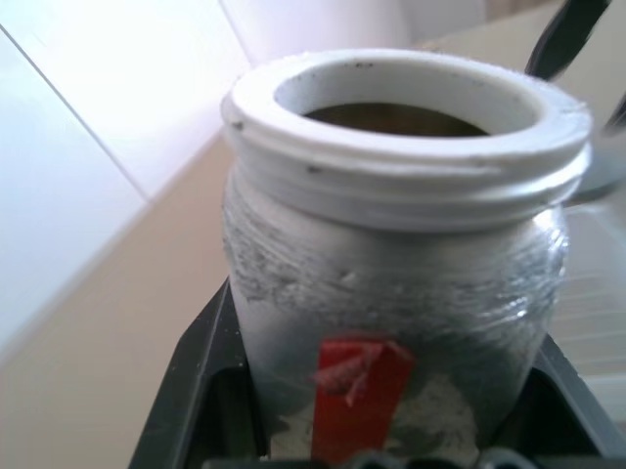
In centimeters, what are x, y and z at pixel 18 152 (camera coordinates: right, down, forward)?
(-41.9, -11.8, 53.9)

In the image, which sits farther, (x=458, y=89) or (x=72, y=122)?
(x=72, y=122)

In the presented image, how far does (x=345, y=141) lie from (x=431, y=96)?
0.021m

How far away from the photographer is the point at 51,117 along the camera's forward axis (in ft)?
1.881

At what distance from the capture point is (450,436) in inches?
2.40

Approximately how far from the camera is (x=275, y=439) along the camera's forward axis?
6.5 centimetres

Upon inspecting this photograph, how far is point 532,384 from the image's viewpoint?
0.062 m

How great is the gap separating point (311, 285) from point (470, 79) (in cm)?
4.0

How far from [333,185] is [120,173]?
0.703 meters

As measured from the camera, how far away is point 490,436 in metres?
0.064

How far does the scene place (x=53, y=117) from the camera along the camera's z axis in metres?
0.576

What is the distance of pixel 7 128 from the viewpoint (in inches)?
20.88

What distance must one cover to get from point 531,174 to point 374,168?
0.071 ft

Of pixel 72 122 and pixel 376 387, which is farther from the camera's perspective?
pixel 72 122

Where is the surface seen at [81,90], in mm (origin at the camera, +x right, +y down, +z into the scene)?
(-372, -235, 610)

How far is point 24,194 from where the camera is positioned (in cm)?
54.5

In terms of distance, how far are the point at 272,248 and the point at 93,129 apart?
69.2 centimetres

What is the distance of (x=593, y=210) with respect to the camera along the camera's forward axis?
0.267 metres

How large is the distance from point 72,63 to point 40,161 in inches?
6.64

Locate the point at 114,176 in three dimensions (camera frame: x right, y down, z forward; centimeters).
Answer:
(-33.8, -10.2, 65.2)
